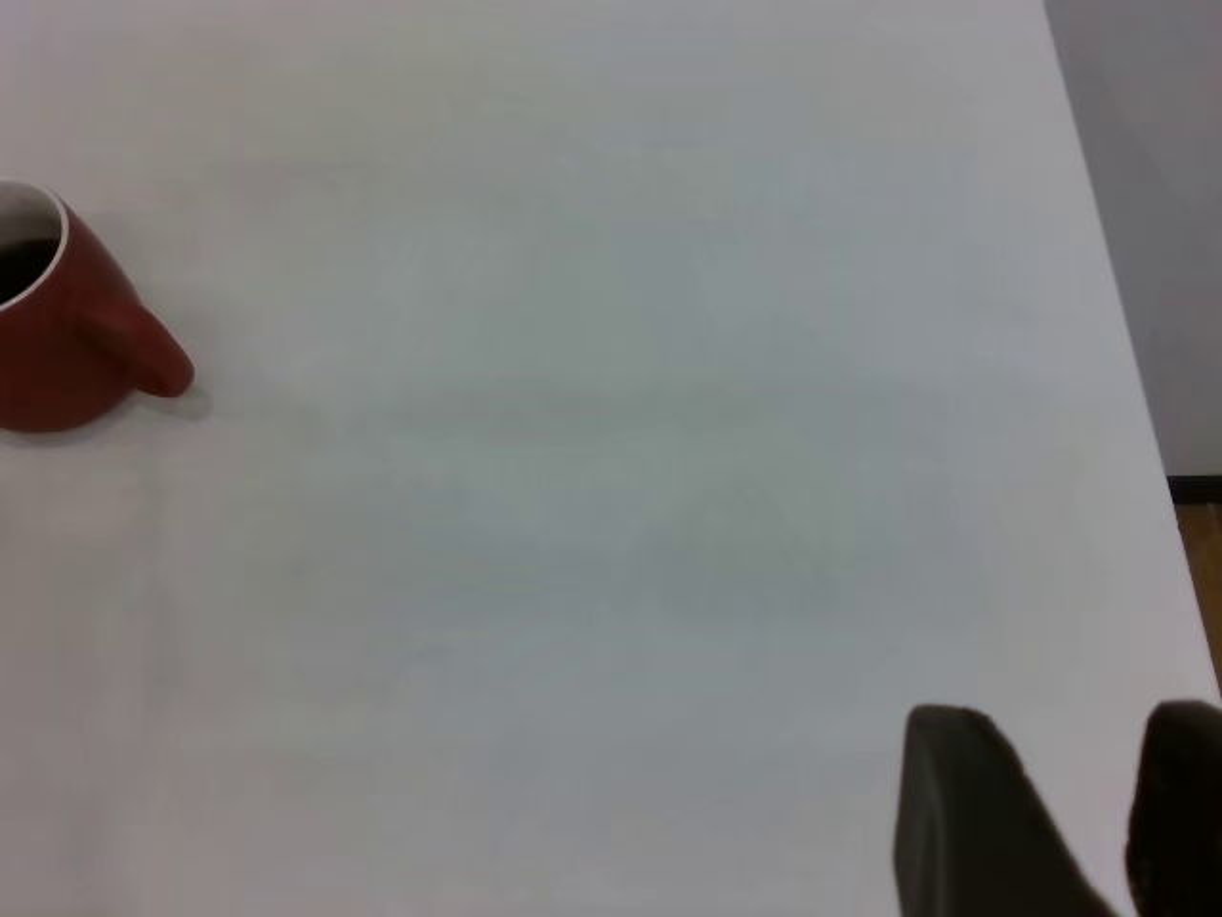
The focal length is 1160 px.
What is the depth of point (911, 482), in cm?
53.9
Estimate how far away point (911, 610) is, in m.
0.507
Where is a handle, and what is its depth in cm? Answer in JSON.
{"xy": [121, 325], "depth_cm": 49.3}
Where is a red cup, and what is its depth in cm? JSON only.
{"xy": [83, 342], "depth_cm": 49.7}
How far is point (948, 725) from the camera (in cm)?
11.7
